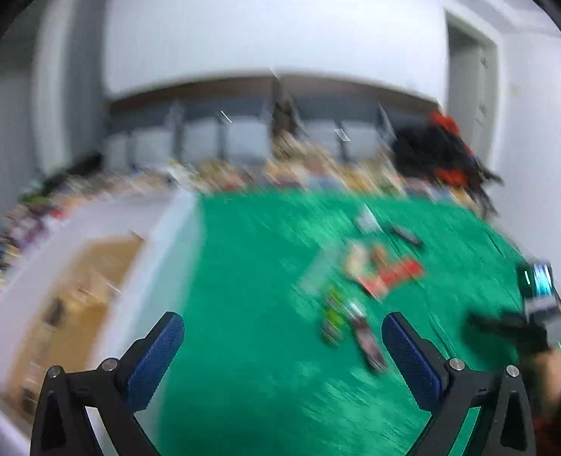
For this image, determine the depth of point column 248, row 159. In metres, please. No need to be exact. Reply in plain English.
The camera is 1.29 m from point column 248, row 159.
For this image, determine the depth of point column 442, row 191. In metres, please. No need to be exact. Reply in plain English.
The camera is 1.05 m from point column 442, row 191.
For this image, determine the depth of point column 147, row 265. In metres, please. No need to be exact. Reply in plain English.
The camera is 0.23 m from point column 147, row 265.
For this image, determine the depth of point column 290, row 401. In metres, please. No need to be exact. Reply in plain English.
The camera is 0.20 m from point column 290, row 401.
